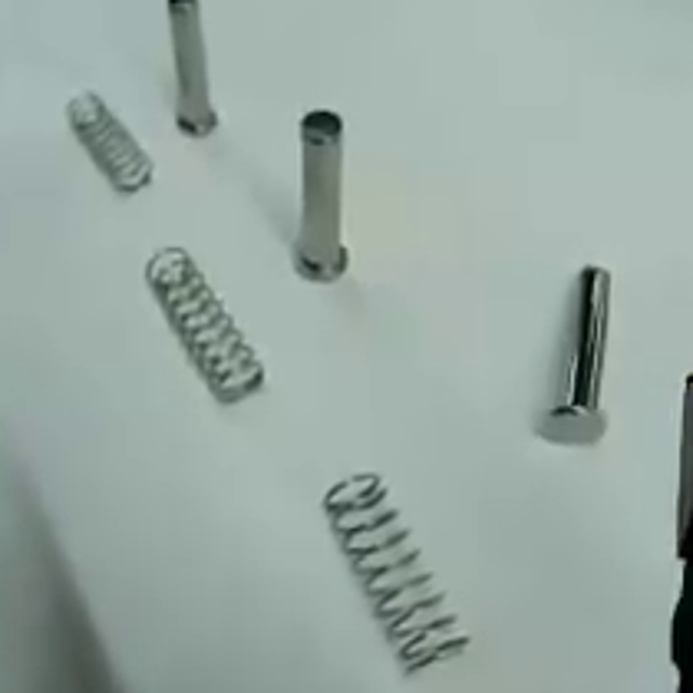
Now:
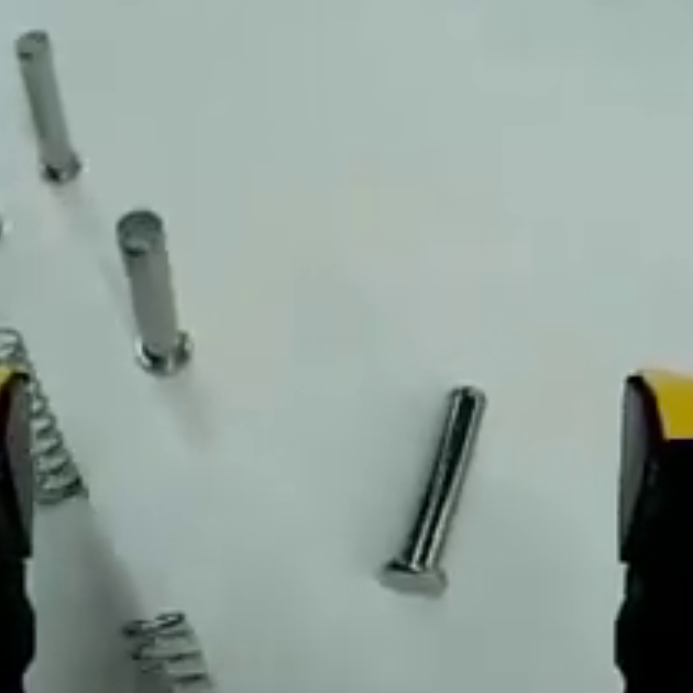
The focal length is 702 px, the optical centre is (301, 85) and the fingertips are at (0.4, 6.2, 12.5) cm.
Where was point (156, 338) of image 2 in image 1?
[318, 247]
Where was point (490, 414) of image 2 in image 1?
[613, 291]
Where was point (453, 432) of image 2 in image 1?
[590, 299]
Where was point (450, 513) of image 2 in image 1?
[599, 359]
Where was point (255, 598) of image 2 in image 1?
[436, 463]
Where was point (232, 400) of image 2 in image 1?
[389, 297]
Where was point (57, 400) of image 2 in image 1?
[230, 306]
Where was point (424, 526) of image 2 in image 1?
[582, 370]
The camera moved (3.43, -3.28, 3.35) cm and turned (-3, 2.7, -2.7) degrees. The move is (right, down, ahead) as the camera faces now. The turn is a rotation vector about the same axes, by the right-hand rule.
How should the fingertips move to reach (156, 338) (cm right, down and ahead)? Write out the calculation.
Same point in image 1: (318, 247)
Lens distortion: too large to triangulate
Depth ≈ 18.1 cm
Right of the camera ≈ -4.0 cm
Down from the camera ≈ 7.0 cm
From the fingertips = (right, down, depth) − fingertips = (-4.0, 7.0, 18.1) − (0.4, 6.2, 12.5) = (-4.4, 0.8, 5.6) cm
Between the fingers? no
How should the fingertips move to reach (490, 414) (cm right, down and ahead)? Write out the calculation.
Same point in image 1: (613, 291)
Lens distortion: noticeable, but triangulation still works here
Without the rotation = (613, 291) rotated by (3, -2.7, 2.7) degrees = (561, 261)
Parallax in y = 261 − 414 = -153 px
Pixels from centre = 261 − 85 = 176 px
Depth = (focal length × move down − pixels from centre × move ahead) ÷ parallax = (702 × (-3.28) − 176 × 3.35) ÷ (-153) = (-2302.56 − 589.6) ÷ (-153) = -2892.16 ÷ (-153) = 18.9 cm
Right of the camera ≈ 5.7 cm
Down from the camera ≈ 9.9 cm
From the fingertips = (right, down, depth) − fingertips = (5.7, 9.9, 18.9) − (0.4, 6.2, 12.5) = (5.3, 3.7, 6.4) cm
Between the fingers? no
